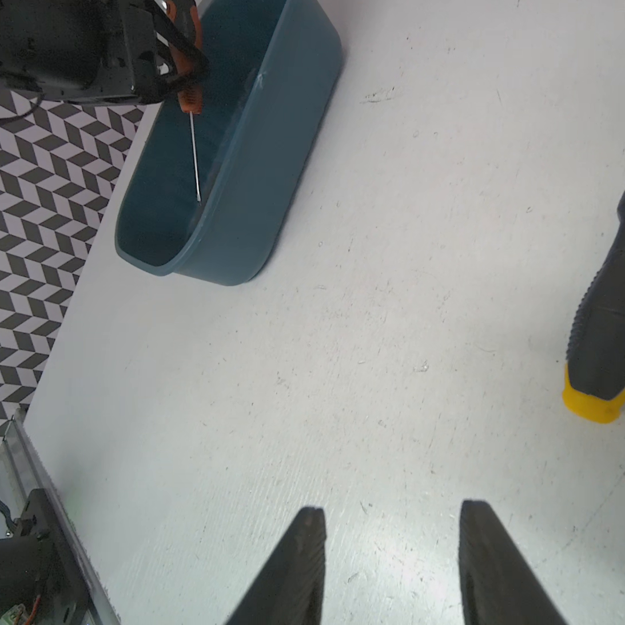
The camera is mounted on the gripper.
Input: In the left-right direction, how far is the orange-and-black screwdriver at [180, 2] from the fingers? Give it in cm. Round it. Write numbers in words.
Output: fifteen centimetres to the left
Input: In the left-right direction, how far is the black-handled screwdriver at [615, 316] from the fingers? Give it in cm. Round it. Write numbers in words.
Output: eight centimetres to the right
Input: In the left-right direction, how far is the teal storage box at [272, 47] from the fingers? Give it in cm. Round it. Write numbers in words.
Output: seven centimetres to the left
